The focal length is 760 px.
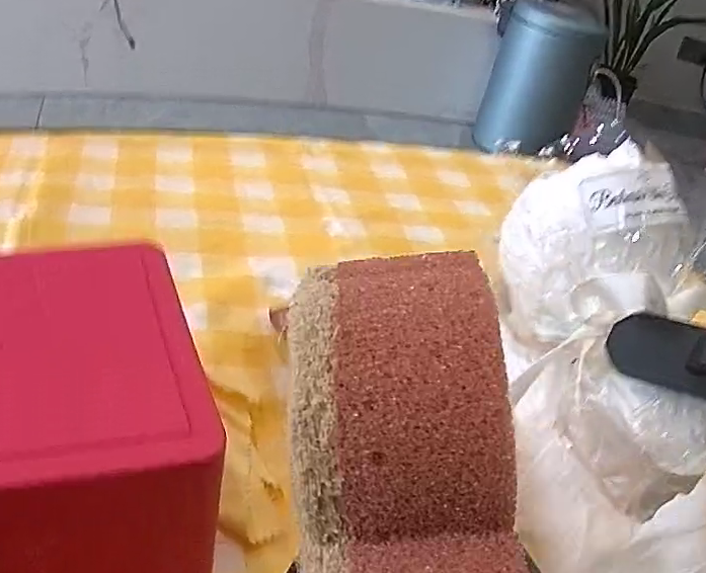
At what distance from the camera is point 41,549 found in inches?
7.54

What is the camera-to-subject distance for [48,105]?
5.192 ft

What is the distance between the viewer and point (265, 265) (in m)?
0.496

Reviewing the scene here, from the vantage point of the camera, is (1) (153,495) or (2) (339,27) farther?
(2) (339,27)

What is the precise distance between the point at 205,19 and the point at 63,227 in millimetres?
1287

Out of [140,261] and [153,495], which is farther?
[140,261]

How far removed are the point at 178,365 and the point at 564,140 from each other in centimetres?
177.3

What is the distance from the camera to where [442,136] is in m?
1.868

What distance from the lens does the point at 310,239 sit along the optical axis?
53.7cm

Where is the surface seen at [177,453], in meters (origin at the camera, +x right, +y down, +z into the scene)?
(-0.047, 0.044, 0.197)

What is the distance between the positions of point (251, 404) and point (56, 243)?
0.646 feet

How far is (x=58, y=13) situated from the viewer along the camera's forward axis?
4.992 ft

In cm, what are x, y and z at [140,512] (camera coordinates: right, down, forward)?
(-6.0, 6.1, 19.9)

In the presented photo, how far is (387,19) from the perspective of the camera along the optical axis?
1749mm

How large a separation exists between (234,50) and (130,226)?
1303mm

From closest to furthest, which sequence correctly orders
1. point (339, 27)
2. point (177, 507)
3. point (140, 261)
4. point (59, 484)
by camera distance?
point (59, 484) < point (177, 507) < point (140, 261) < point (339, 27)

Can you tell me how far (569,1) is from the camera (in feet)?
6.888

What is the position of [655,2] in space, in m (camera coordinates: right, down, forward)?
(0.832, -0.831, 1.931)

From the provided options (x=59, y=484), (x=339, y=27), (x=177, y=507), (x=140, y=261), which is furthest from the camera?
(x=339, y=27)

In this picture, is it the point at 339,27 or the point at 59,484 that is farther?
the point at 339,27

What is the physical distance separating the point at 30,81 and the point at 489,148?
3.681 feet

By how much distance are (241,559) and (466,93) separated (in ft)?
5.772

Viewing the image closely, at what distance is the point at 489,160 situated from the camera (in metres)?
0.718
